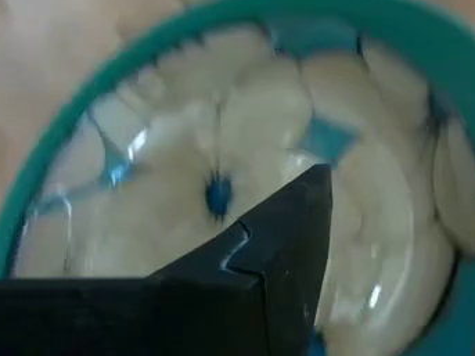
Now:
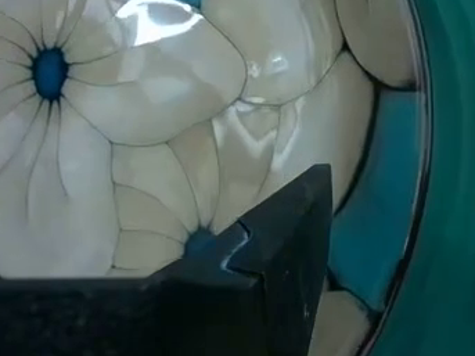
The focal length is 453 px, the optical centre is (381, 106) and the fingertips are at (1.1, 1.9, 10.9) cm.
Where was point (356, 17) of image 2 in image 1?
[448, 200]
